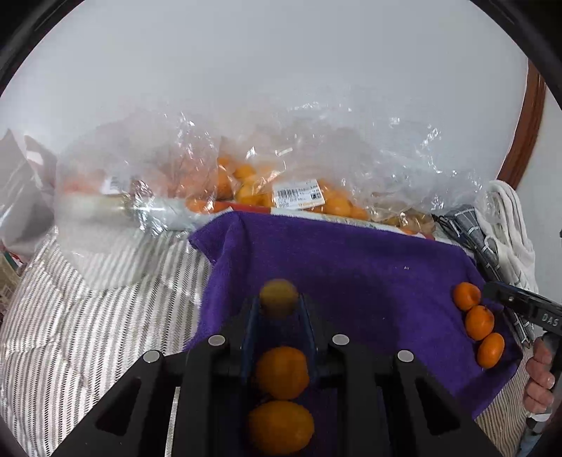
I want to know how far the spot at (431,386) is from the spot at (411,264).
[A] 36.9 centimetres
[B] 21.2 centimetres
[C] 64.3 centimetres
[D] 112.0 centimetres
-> B
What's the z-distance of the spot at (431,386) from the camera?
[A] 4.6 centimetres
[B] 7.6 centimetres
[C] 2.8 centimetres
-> A
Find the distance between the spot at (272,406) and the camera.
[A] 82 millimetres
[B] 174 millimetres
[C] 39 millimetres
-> A
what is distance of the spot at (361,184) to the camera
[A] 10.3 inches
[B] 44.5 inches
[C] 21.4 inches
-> A
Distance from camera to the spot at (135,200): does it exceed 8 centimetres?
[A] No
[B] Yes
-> B
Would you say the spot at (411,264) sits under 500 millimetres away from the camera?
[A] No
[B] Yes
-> B
